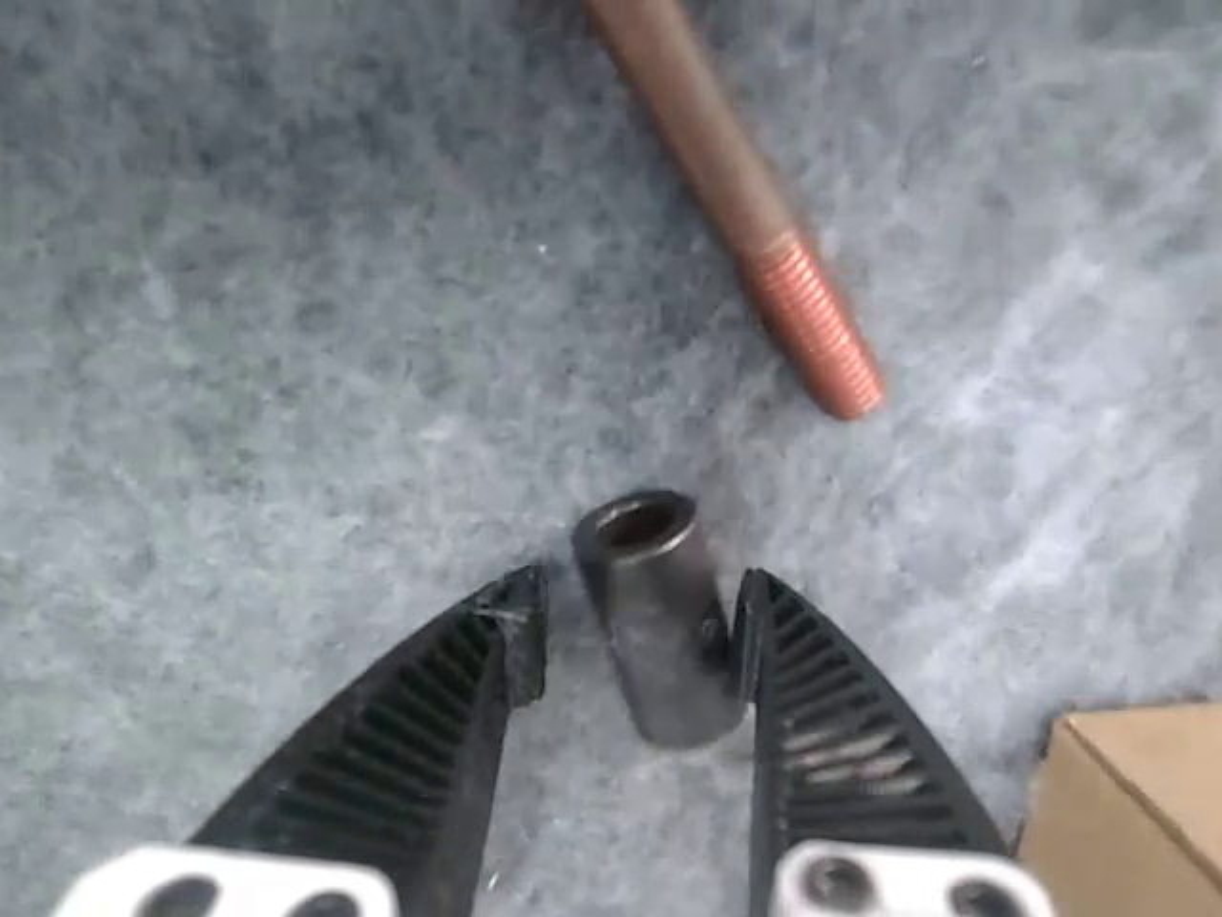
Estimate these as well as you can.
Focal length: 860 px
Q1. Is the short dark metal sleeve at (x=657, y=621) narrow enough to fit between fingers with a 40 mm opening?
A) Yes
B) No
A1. A) Yes

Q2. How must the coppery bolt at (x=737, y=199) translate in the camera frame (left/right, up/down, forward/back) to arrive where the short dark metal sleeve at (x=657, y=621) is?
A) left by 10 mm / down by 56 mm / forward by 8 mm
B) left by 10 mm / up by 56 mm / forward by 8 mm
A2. A) left by 10 mm / down by 56 mm / forward by 8 mm

